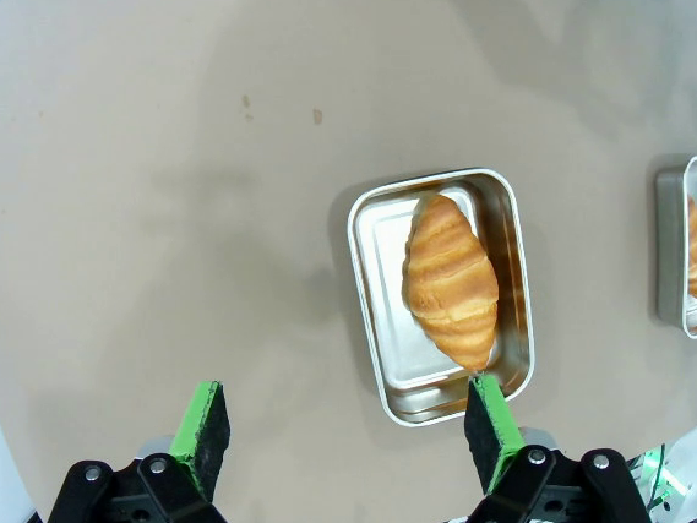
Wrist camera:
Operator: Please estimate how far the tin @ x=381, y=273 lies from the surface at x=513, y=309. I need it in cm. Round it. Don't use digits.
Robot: eleven centimetres
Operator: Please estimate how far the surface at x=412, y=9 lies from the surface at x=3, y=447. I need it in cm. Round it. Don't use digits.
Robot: one hundred twenty-eight centimetres
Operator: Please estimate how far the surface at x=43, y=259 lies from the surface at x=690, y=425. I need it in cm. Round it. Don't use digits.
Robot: seventy-six centimetres
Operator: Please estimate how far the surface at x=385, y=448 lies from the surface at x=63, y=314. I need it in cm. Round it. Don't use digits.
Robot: thirty-two centimetres
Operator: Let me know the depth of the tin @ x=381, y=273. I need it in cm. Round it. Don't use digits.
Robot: thirty-six centimetres
